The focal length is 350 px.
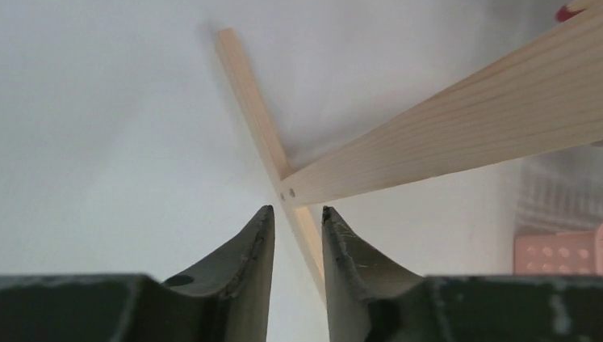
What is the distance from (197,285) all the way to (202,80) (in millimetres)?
239

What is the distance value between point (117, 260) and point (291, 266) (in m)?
0.13

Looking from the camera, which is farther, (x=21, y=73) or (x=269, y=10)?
(x=269, y=10)

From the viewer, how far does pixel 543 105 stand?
0.272 feet

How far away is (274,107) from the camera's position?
29.5cm

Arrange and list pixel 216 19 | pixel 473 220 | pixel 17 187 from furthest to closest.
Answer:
pixel 473 220 → pixel 216 19 → pixel 17 187

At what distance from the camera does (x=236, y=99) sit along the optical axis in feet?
0.94

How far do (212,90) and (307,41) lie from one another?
0.10 metres

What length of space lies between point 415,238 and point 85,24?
0.32 m

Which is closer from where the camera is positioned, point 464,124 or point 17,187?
point 464,124

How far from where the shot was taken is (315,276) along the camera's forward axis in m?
0.28

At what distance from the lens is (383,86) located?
0.33 metres

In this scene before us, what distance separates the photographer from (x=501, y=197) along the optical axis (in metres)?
0.35

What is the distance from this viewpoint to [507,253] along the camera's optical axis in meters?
0.34

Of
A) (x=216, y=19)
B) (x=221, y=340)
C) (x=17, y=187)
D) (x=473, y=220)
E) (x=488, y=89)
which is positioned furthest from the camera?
(x=473, y=220)

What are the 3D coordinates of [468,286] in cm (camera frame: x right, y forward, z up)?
(1.6, 3.3, -1.1)

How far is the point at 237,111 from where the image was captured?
0.932 ft

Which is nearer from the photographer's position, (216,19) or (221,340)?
(221,340)

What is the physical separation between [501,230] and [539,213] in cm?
5.8

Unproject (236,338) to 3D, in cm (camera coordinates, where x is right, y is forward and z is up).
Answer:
(-1.2, 6.4, -3.1)

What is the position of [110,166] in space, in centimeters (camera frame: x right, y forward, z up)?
(-13.8, 24.8, 0.3)

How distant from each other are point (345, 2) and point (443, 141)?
269mm

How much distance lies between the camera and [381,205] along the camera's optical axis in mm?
309
